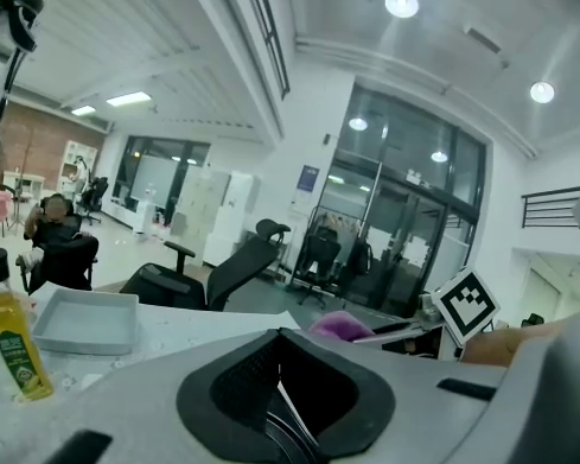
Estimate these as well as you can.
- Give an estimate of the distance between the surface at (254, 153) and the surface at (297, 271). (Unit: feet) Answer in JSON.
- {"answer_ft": 7.7}
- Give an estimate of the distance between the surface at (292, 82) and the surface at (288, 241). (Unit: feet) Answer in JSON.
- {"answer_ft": 10.8}
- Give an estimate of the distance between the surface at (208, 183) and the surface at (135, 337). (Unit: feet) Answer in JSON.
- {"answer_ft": 10.2}
